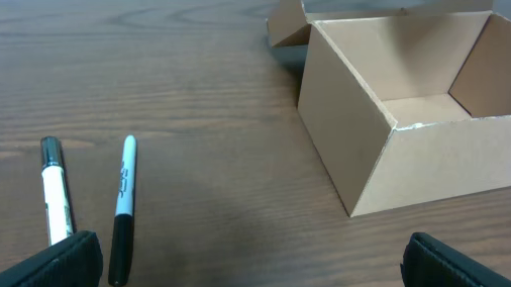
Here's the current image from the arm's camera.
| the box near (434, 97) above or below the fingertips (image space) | above |
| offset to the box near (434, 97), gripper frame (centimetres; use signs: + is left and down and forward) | (-22, 6, 29) |
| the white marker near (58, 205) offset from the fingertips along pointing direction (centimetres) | 12 |
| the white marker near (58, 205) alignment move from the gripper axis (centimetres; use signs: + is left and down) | (14, 8) |
